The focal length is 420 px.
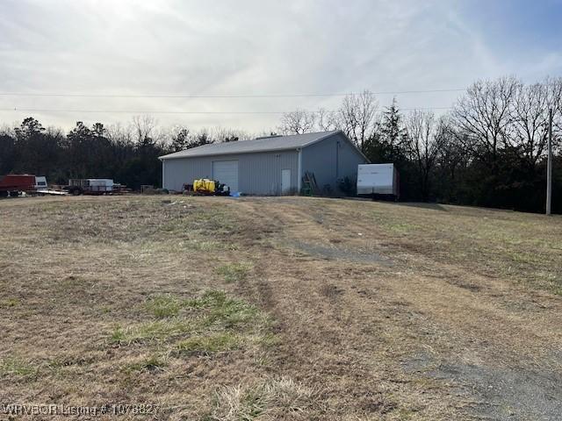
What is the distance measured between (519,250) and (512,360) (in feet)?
23.4

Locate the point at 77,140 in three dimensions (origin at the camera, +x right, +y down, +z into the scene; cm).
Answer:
(-2357, -809, 4881)

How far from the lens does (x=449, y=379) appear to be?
3.19 m

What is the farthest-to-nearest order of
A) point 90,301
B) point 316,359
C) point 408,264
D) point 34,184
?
1. point 34,184
2. point 408,264
3. point 90,301
4. point 316,359

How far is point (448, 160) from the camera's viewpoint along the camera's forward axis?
40.6 metres

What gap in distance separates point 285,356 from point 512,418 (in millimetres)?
1675

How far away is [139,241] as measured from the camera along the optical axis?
31.4 ft

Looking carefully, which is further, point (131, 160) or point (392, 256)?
point (131, 160)

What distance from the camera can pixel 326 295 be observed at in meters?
5.39

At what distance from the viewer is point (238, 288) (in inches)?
222

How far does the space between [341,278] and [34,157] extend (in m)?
50.5

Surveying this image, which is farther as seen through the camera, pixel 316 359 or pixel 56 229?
pixel 56 229

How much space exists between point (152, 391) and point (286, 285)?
3.04 m

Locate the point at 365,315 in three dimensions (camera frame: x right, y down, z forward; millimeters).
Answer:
(930, 1152, 4621)

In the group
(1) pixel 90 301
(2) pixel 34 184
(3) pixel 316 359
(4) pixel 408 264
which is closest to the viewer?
(3) pixel 316 359

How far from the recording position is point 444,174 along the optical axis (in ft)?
132

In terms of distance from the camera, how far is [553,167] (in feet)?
100.0

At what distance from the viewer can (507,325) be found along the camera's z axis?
4465 millimetres

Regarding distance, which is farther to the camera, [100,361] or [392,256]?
[392,256]

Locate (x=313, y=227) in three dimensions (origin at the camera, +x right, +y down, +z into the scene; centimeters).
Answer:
(90, 47, 1155)

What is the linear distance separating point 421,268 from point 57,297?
18.5ft

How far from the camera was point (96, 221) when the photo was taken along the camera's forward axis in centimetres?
1191

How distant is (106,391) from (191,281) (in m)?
3.00
